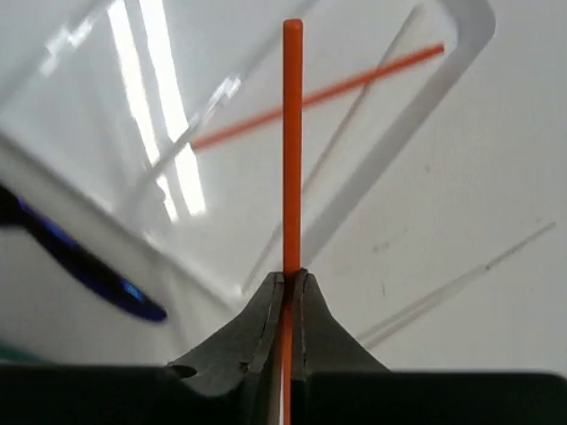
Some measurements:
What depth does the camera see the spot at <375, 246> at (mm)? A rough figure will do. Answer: Roughly 351 mm.
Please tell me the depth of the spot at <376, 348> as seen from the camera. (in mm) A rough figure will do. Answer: Roughly 362 mm.
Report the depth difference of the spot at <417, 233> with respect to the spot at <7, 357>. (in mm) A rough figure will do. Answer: Roughly 90 mm.
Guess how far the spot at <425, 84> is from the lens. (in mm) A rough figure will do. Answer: Roughly 346 mm.
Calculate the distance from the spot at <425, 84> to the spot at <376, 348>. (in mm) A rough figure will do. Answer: Roughly 201 mm.
